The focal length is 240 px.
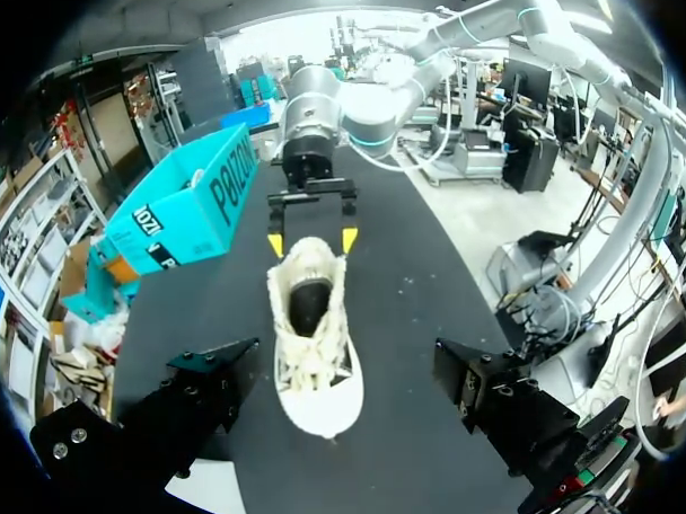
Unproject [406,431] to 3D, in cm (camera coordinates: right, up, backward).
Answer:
(7.0, -19.4, -20.7)

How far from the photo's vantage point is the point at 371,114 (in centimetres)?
38.7

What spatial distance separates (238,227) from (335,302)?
1.172 ft

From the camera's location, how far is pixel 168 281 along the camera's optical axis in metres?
0.403

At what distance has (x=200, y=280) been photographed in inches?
15.54

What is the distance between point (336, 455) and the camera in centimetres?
19.6

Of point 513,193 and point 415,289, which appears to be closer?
point 415,289

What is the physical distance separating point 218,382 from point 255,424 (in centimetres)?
24.1

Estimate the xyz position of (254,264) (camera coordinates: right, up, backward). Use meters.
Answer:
(-0.157, -0.013, -0.405)

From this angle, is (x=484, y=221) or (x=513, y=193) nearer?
(x=484, y=221)

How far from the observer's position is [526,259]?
0.831m

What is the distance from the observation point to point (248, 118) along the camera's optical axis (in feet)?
3.972

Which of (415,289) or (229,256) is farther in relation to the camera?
(229,256)

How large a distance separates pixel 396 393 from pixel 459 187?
1.916 m

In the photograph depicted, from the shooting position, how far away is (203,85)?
1.100 meters

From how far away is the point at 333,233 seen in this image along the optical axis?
434 millimetres

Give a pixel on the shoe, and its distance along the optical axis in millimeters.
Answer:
(311, 344), 209 millimeters

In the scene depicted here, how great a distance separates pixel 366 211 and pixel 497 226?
141.2cm
